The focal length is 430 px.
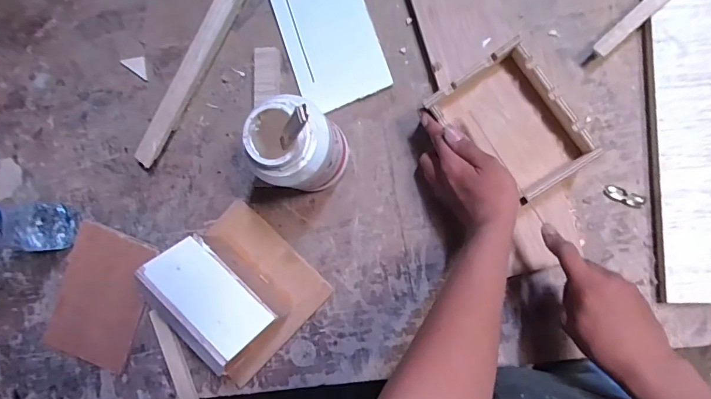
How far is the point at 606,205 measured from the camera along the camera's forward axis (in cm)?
51.6

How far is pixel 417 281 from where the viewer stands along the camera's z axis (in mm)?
553

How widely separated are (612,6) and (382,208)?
37.8cm

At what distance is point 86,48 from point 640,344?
0.789 metres

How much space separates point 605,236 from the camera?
0.516m

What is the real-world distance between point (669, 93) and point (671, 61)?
1.45 inches

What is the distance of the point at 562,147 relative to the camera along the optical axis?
0.492m

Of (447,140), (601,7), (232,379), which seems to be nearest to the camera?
(447,140)

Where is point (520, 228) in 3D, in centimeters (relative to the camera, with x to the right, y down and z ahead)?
(20.2, 3.6, 51.8)

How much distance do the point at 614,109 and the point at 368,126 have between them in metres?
0.306

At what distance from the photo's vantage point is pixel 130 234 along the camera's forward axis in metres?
0.619

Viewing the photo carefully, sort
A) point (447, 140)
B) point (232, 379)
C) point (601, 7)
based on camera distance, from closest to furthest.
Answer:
point (447, 140)
point (601, 7)
point (232, 379)

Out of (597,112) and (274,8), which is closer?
(597,112)

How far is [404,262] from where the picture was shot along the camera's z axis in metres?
0.557

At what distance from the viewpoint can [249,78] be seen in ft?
1.970

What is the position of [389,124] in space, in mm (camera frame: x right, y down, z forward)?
(45, -99, 565)

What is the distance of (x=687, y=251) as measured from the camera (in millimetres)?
483

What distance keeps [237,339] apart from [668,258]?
503 millimetres

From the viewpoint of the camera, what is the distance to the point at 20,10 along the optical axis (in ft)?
2.173

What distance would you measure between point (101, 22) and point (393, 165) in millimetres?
486

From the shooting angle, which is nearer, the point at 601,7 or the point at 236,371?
the point at 601,7

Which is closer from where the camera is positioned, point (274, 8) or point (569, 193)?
point (569, 193)

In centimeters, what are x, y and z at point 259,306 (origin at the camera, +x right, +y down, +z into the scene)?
(-11.2, 12.6, 49.6)
